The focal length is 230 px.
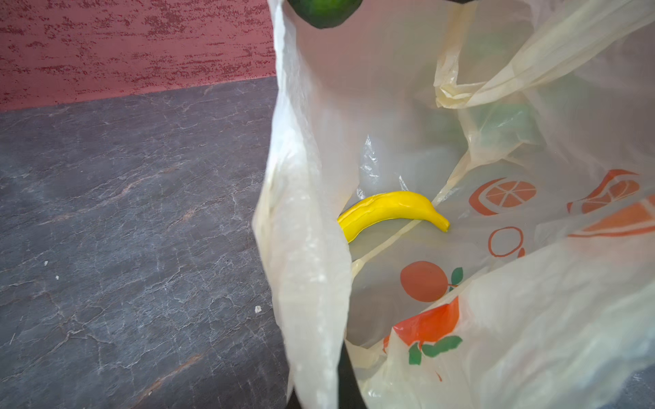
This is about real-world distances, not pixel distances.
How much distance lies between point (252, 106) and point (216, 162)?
162 mm

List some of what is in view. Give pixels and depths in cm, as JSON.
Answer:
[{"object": "yellow banana", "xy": [386, 209], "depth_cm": 27.3}]

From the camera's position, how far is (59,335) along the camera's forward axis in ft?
0.749

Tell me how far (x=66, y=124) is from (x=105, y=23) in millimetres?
190

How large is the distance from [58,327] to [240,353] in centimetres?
18.9

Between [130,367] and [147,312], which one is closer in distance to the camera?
[130,367]

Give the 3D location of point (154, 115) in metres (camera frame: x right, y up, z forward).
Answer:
(-0.334, 0.160, 0.450)

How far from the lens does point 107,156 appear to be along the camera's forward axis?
379 millimetres

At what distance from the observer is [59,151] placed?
384 mm

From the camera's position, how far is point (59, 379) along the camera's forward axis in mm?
208

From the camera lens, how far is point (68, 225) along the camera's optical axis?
0.990ft

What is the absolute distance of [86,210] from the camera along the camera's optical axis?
12.44 inches

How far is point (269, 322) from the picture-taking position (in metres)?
0.240

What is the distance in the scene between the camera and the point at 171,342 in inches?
8.97

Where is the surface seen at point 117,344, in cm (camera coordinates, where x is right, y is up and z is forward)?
(-20.5, -13.0, 22.5)

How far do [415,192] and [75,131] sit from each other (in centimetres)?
58.9

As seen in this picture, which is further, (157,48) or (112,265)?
(157,48)
